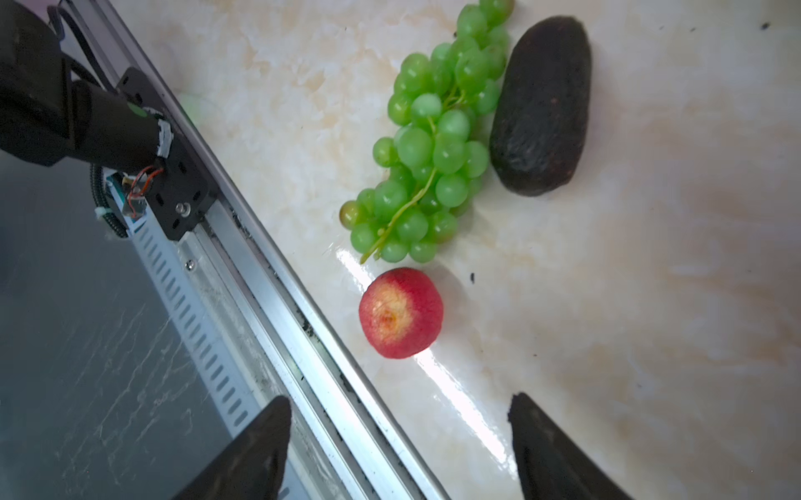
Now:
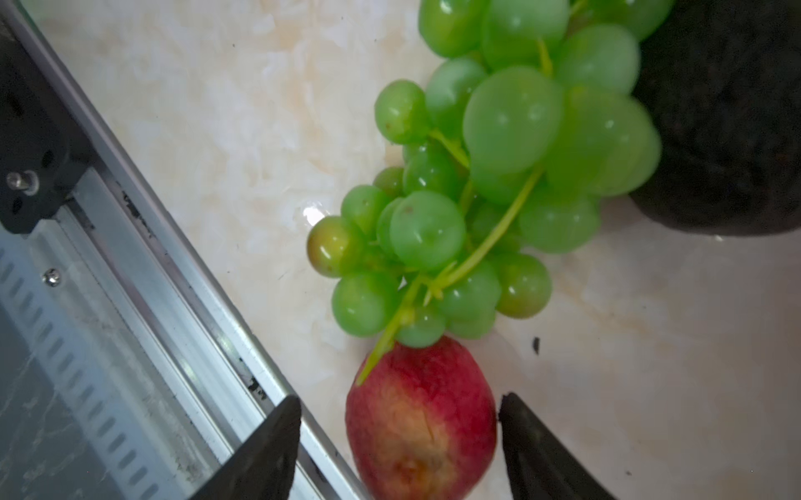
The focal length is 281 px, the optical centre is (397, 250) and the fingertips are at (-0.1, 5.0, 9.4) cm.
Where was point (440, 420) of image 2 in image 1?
[402, 291]
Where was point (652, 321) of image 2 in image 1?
[536, 256]
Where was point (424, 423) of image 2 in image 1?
[394, 293]
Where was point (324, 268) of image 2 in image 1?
[347, 225]
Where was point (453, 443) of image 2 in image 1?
[409, 302]
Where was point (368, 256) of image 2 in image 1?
[368, 218]
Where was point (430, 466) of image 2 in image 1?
[398, 315]
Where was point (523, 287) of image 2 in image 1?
[442, 226]
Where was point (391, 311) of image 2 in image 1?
[377, 237]
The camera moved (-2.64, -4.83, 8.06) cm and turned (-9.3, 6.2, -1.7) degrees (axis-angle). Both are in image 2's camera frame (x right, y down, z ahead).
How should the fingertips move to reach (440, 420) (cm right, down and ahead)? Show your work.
Match in image 1: (402, 291)
Lens distortion: small
With the camera's turn undone = (402, 291) rotated by (9.3, -6.2, 1.7) degrees = (371, 245)
Disparity in y = 245 - 420 = -175 px
Pixels from centre = 245 - 250 = -5 px
Depth = (focal length · move down - pixels from centre · move ahead) / disparity = (281 · (-4.83) - (-5) · 8.06) / (-175) = (-1357.23 - (-40.3)) / (-175) = -1316.93 / (-175) = 7.5 cm
Right of the camera ≈ 1.1 cm
Down from the camera ≈ 4.3 cm
Offset = (right, down, depth) - fingertips = (1.1, 4.3, 7.5) - (-0.1, 5.0, 9.4) = (1.2, -0.7, -1.9) cm
Between the fingers? maybe
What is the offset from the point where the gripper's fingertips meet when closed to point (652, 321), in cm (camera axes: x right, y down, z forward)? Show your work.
Match in image 1: (536, 256)
Lens distortion: small
With the camera's turn undone = (536, 256) rotated by (9.3, -6.2, 1.7) degrees = (501, 214)
Disparity in x = 501 - 652 = -151 px
Pixels from centre = 501 - 397 = 104 px
Depth = (focal length · move right - pixels from centre · move ahead) / disparity = (281 · (-2.64) - 104 · 8.06) / (-151) = (-741.84 - 838.24) / (-151) = -1580.08 / (-151) = 10.5 cm
Right of the camera ≈ 9.6 cm
Down from the camera ≈ 2.5 cm
Offset = (right, down, depth) - fingertips = (9.6, 2.5, 10.5) - (-0.1, 5.0, 9.4) = (9.7, -2.5, 1.1) cm
Between the fingers? no
